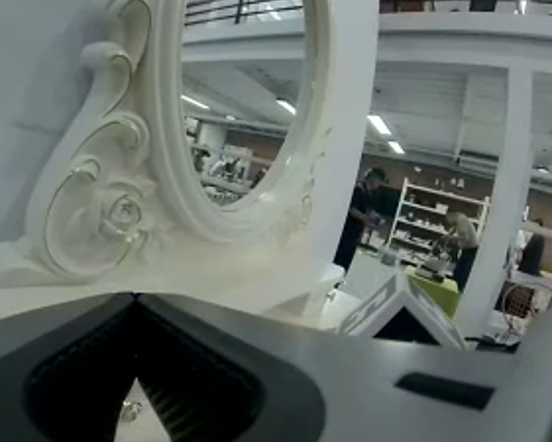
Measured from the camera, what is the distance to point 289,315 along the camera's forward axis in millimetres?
643

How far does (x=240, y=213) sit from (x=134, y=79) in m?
0.322

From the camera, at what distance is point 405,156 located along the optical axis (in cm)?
722.0

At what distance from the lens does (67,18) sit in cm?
20.2

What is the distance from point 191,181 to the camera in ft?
1.201

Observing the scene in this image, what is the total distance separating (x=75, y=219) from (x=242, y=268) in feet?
1.160

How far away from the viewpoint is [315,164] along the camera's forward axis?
738 millimetres

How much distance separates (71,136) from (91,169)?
4.0 centimetres

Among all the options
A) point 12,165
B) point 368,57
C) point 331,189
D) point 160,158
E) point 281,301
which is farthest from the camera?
point 368,57

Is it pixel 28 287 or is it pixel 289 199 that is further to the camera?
pixel 289 199

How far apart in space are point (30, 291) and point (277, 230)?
1.680 ft

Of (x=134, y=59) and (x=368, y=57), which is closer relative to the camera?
(x=134, y=59)

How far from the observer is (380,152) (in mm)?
6966

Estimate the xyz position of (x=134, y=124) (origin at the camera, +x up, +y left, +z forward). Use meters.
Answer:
(0.096, 0.138, 0.265)

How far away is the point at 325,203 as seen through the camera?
3.111ft

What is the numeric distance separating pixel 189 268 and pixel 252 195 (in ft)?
0.696

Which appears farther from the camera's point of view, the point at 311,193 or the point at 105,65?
the point at 311,193

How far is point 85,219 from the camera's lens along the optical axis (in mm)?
255

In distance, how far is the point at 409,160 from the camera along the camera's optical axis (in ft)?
23.824

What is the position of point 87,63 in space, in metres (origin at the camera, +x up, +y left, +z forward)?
(0.153, 0.175, 0.219)

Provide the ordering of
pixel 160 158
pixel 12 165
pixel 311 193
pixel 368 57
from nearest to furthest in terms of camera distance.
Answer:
1. pixel 12 165
2. pixel 160 158
3. pixel 311 193
4. pixel 368 57

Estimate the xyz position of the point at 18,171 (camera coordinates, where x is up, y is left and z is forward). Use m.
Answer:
(0.038, 0.252, 0.218)

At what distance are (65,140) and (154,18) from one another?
0.158m
